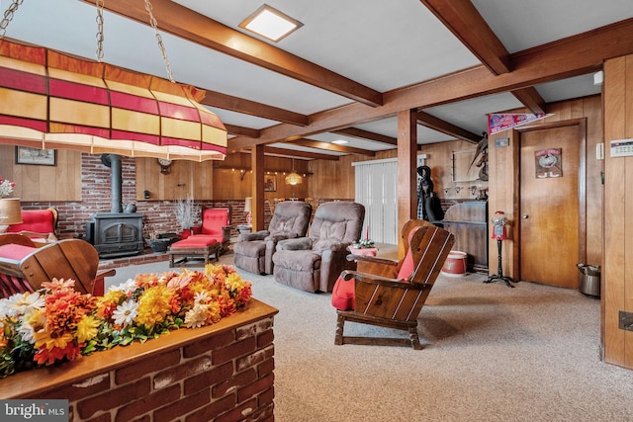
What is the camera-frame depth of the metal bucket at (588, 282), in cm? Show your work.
Edge pixels: (588, 264), (588, 296)
Actual size across the line of sight ≈ 36.0 cm
Size in the image = 296 - 264 = 32 px
Focal length ≈ 310 px
Depth = focal length * actual size / size in the image = 310 * 36.0 / 32 = 348.8 cm
